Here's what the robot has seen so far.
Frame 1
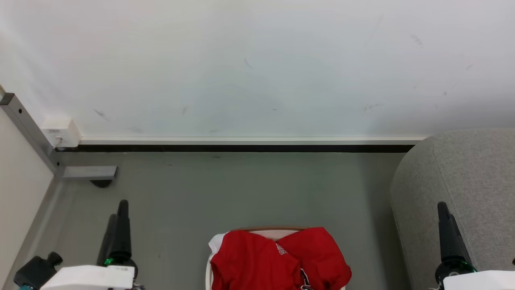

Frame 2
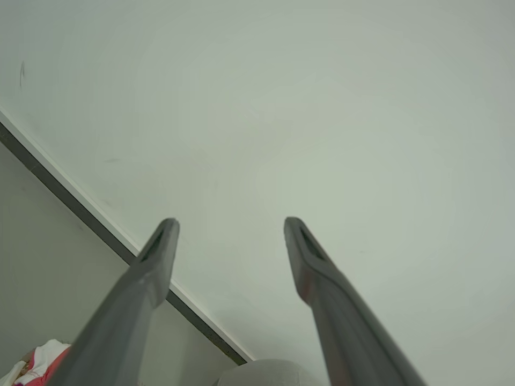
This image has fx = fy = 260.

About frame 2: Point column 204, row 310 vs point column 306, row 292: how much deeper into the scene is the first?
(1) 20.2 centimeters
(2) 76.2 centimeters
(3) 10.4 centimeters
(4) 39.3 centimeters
(2)
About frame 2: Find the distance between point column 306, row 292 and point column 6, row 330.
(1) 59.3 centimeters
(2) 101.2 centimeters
(1)
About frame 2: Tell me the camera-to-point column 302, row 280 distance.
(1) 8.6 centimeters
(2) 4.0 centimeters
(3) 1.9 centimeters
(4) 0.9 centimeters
(1)
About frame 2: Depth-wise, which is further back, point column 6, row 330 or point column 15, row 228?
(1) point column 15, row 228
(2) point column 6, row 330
(1)
